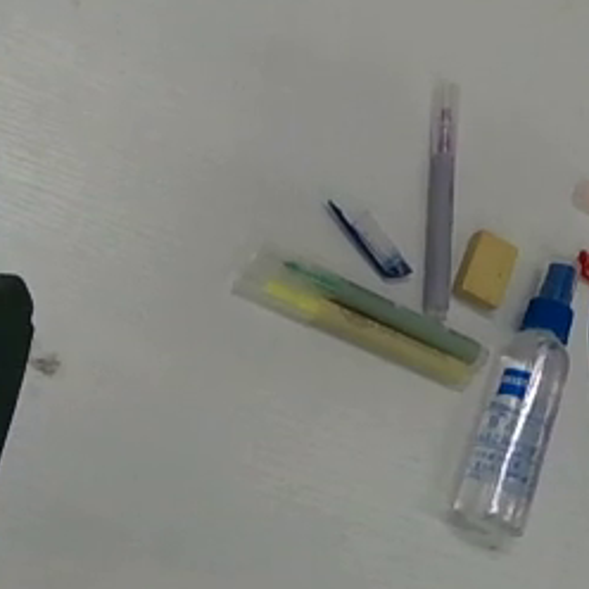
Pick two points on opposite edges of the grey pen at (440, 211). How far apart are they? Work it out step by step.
Real span ≈ 12.1 cm
Opposite edges: (434, 316), (448, 81)
Apparent span = √((448 - 434)² + (316 - 81)²) = 235 px
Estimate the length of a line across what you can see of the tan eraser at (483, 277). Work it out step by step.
Real span ≈ 3.6 cm
Opposite edges: (474, 305), (497, 235)
Apparent span = √((497 - 474)² + (305 - 235)²) = 74 px
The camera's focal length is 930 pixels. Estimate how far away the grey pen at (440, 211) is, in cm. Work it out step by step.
Depth = focal length · real span / apparent span = 930 · 12.1 / 235 = 47.9 cm
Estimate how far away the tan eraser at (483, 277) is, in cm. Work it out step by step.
Depth = focal length · real span / apparent span = 930 · 3.6 / 74 = 45.2 cm
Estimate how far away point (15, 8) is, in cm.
40.6
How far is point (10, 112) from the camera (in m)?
0.393
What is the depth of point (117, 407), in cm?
37.7
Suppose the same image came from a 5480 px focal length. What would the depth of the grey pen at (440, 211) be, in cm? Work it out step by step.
Depth = focal length · real span / apparent span = 5480 · 12.1 / 235 = 282.2 cm
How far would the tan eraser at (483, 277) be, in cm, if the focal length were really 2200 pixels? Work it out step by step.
Depth = focal length · real span / apparent span = 2200 · 3.6 / 74 = 107.0 cm
